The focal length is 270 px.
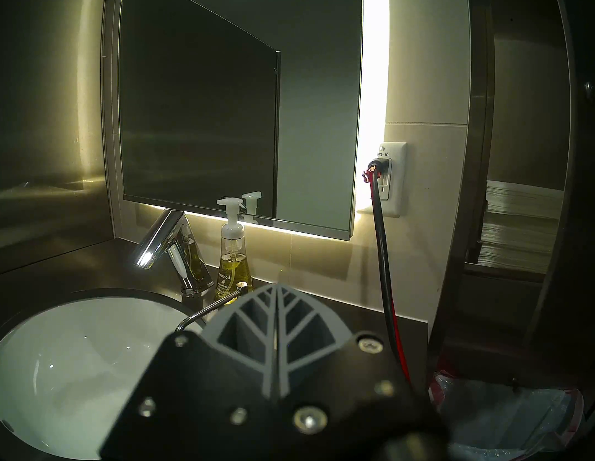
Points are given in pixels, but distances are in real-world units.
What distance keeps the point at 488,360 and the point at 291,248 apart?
0.444m

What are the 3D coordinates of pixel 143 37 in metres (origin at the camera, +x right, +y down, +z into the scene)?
(-0.346, -0.440, 0.510)

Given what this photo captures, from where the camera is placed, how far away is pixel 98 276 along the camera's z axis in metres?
0.598

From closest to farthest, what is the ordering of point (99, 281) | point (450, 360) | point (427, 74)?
point (427, 74) < point (450, 360) < point (99, 281)

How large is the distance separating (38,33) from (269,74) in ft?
2.208

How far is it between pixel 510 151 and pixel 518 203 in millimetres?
83

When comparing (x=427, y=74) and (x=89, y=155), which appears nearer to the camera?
(x=427, y=74)

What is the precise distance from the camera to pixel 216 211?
0.523 metres

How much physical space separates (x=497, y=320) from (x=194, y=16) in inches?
31.09

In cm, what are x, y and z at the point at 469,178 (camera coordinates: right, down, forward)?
(26.0, -7.5, 39.0)

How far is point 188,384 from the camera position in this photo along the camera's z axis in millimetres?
63

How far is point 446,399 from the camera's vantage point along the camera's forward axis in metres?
0.548

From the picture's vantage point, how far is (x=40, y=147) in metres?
0.565

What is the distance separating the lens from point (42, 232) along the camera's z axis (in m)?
0.617

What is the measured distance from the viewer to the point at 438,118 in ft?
1.274

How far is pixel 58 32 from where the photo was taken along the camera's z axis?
51.2 cm

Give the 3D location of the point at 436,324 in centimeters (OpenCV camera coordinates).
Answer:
(24.6, 16.7, 46.9)

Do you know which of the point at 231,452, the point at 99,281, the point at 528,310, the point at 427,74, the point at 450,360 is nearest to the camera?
the point at 231,452

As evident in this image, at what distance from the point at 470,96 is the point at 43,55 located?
96.4 cm

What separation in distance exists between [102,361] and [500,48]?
2.919 feet

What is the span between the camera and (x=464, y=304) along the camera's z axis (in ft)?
1.464

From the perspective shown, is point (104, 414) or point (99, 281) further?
point (99, 281)

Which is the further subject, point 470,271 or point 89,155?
point 89,155
